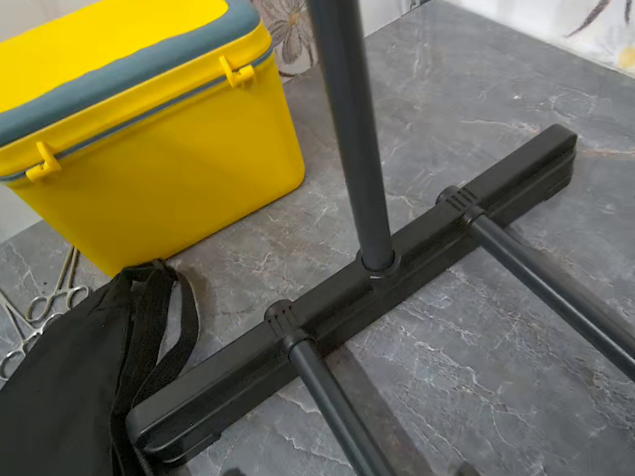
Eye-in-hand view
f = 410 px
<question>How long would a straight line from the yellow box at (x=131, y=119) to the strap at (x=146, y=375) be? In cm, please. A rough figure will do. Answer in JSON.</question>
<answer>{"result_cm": 17}</answer>
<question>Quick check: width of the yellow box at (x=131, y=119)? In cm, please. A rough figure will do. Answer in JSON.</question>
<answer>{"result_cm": 21}</answer>
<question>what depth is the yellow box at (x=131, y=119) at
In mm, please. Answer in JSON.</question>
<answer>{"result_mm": 289}</answer>
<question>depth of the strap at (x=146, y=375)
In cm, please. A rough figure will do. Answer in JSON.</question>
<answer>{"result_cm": 31}</answer>
